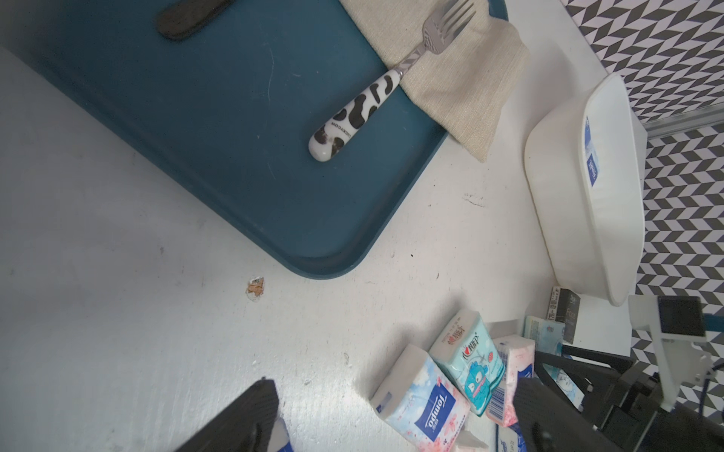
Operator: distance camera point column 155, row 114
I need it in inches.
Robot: 4.7 inches.
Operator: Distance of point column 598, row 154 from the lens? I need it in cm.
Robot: 36.4 centimeters.
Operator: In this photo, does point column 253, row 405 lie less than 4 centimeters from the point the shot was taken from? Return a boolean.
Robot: False
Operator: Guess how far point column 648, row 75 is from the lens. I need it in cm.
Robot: 48.9 centimeters.
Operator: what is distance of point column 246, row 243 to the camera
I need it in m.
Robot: 0.145 meters.
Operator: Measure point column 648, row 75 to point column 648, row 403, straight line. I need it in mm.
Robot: 587 millimeters.
